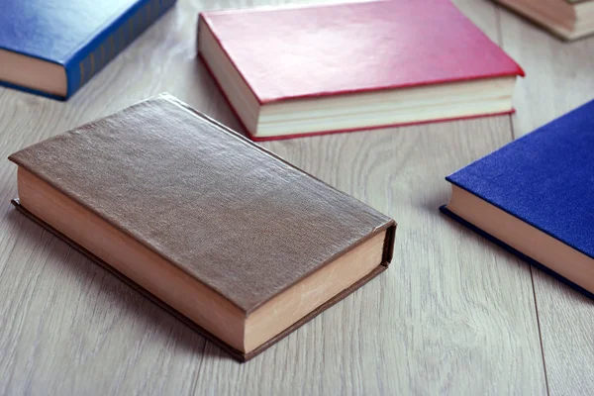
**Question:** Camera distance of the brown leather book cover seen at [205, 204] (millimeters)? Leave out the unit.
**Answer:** 770

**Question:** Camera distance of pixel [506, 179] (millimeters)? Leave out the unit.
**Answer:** 845

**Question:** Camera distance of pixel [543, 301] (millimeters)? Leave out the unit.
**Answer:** 794

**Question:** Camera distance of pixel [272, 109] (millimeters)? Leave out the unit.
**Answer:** 898

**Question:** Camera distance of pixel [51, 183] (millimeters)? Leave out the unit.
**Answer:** 776

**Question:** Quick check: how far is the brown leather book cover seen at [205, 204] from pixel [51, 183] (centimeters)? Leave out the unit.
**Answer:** 9.0

